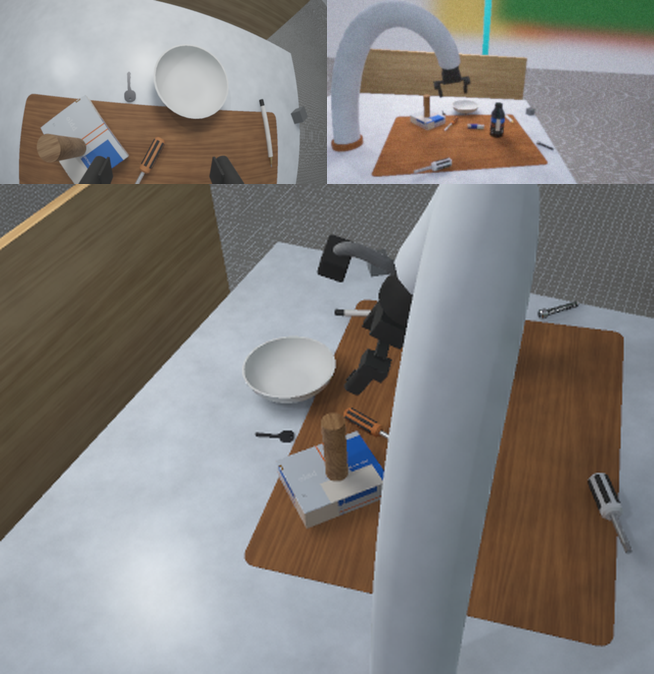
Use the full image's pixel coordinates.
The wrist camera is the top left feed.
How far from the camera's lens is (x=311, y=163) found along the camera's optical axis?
0.987m

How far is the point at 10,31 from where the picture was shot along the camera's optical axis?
0.849 feet

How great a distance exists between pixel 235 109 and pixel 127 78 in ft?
0.698

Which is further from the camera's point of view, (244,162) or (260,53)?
(260,53)

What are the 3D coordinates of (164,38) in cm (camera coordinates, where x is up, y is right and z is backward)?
(10.5, 0.2, -31.6)

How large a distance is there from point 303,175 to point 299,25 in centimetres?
190.0

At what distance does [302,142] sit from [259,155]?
1316 mm

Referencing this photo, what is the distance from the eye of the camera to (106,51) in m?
0.286

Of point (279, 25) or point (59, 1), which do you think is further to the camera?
point (279, 25)

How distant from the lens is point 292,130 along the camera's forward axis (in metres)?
0.311

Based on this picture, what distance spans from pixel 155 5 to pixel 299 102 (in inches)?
60.10

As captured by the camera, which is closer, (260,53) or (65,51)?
(65,51)

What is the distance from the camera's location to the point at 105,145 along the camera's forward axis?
0.209 m

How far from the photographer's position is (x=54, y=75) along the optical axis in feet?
0.832

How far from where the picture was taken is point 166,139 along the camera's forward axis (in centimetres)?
25.7

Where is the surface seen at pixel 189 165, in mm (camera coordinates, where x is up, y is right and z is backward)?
(-122, 43, -249)

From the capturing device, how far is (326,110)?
4.038 feet
